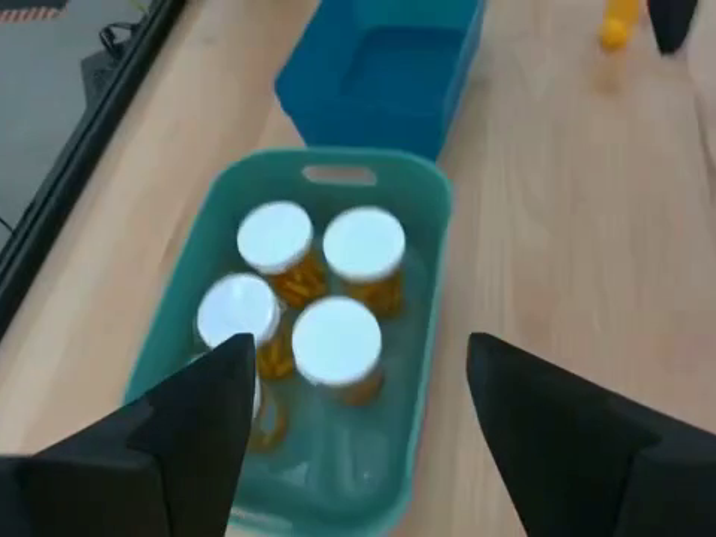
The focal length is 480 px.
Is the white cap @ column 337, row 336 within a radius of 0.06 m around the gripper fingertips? No.
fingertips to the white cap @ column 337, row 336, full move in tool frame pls 0.002 m to the left, then 0.056 m down, then 0.118 m forward.
